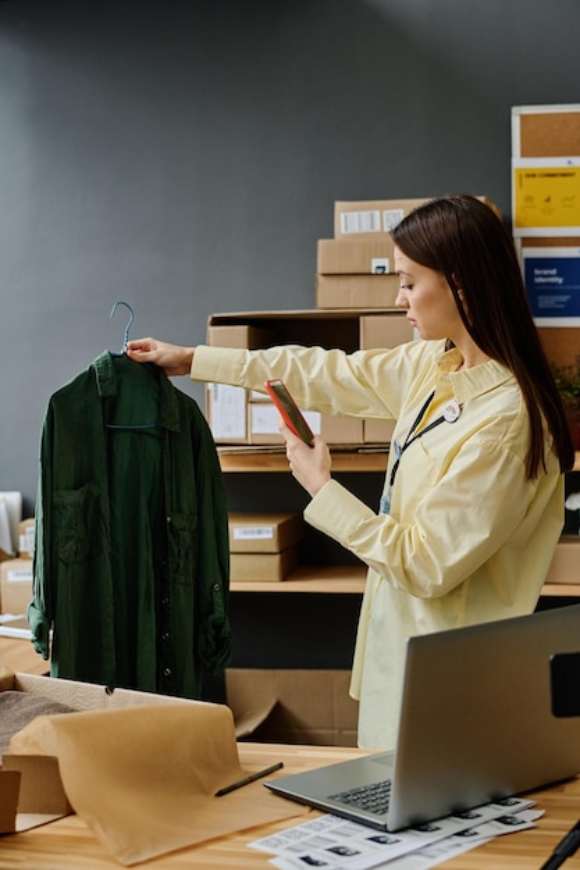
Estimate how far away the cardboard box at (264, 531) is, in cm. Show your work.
Opposite edges: (228, 534), (300, 534)
Real size ~ 23.3 cm
Size in the image = 300 - 228 = 72 px
Focal length ~ 1060 px
Distance from the camera = focal length * real size / size in the image = 1060 * 23.3 / 72 = 343.0 cm
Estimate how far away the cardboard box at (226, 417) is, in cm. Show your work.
Opposite edges: (225, 385), (225, 444)
Real size ~ 19.2 cm
Size in the image = 444 - 385 = 59 px
Distance from the camera = focal length * real size / size in the image = 1060 * 19.2 / 59 = 344.9 cm
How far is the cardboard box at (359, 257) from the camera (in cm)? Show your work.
Opposite edges: (316, 256), (393, 254)
Real size ~ 24.8 cm
Size in the image = sqrt((393 - 316)**2 + (256 - 254)**2) = 77 px
Distance from the camera = focal length * real size / size in the image = 1060 * 24.8 / 77 = 341.4 cm
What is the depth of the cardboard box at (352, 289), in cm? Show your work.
Opposite edges: (316, 291), (398, 291)
Real size ~ 26.4 cm
Size in the image = 398 - 316 = 82 px
Distance from the camera = focal length * real size / size in the image = 1060 * 26.4 / 82 = 341.3 cm
